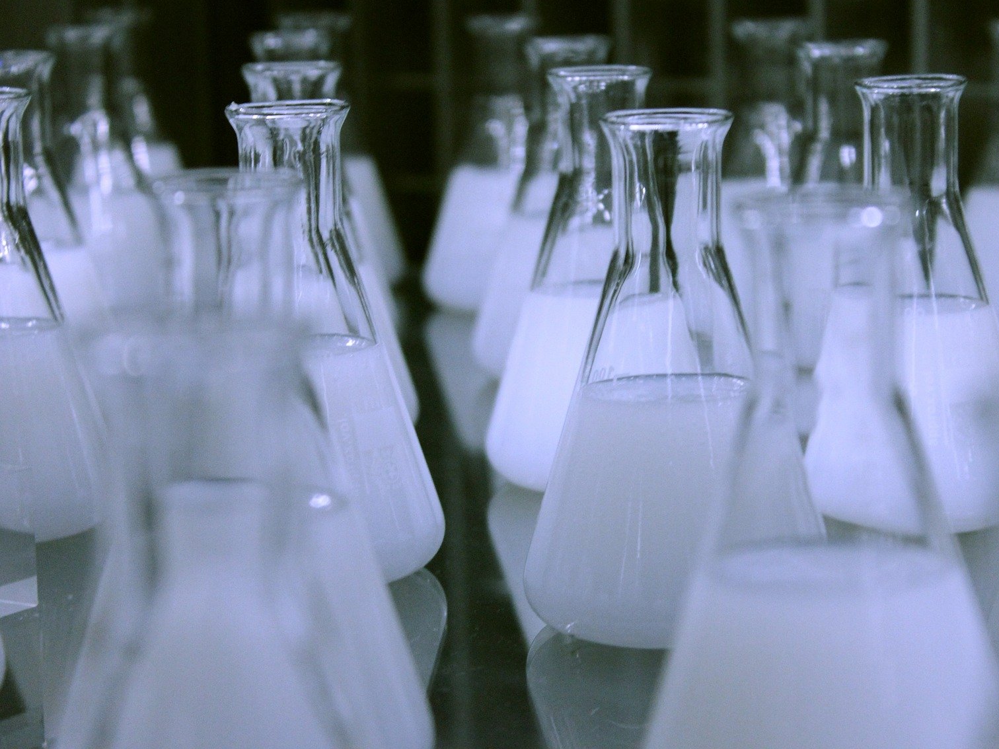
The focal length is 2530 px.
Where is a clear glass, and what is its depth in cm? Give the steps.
Location: (646, 394)
Endpoints: (608, 641), (692, 109)
Apparent span = √((692 − 608)² + (641 − 109)²) = 539 px
True span ≈ 13.8 cm
Depth = focal length × true span ÷ apparent span = 2530 × 13.8 ÷ 539 = 64.8 cm
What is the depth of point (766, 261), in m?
0.519
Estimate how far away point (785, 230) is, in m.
0.514
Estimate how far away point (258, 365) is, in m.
0.492
